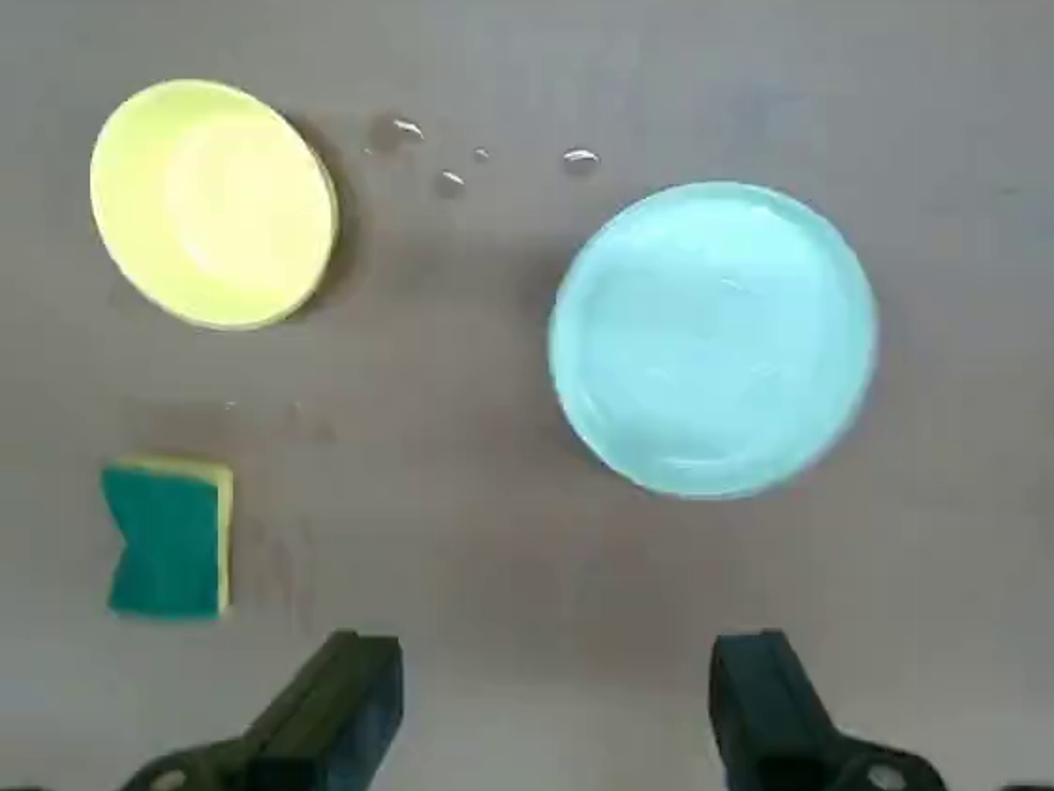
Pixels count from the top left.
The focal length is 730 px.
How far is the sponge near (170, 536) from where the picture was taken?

around 44.7 centimetres

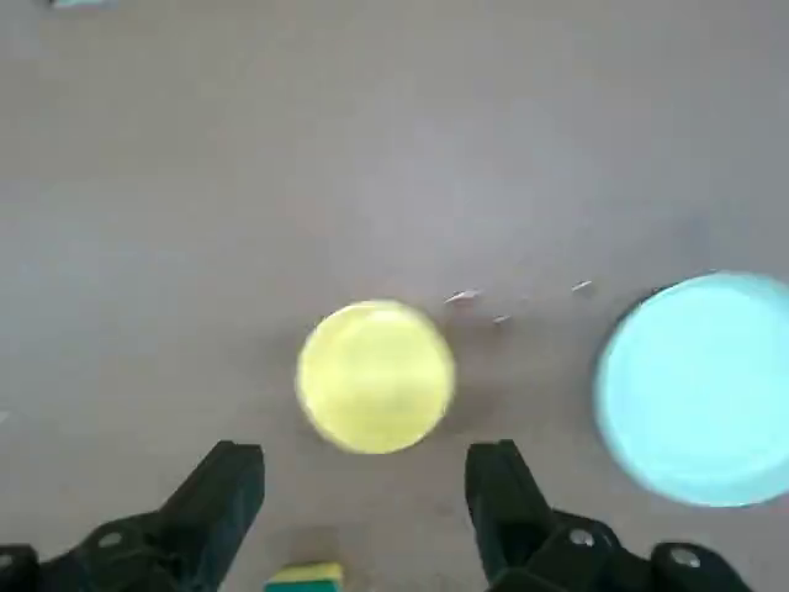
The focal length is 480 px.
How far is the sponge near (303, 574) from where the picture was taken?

around 42.0 centimetres

